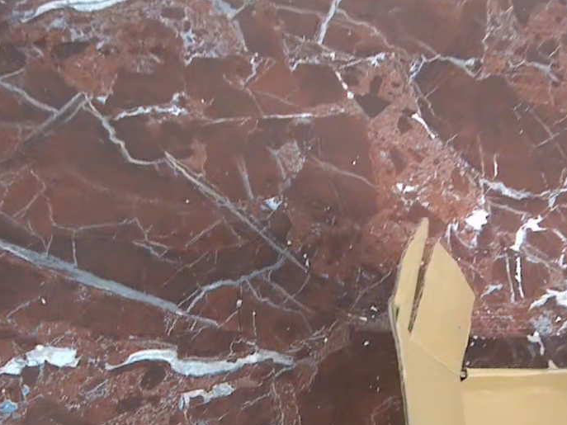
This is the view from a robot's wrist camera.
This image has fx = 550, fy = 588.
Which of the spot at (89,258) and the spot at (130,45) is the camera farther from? The spot at (130,45).
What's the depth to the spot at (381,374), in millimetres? 403mm.
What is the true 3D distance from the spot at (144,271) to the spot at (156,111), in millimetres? 124mm.
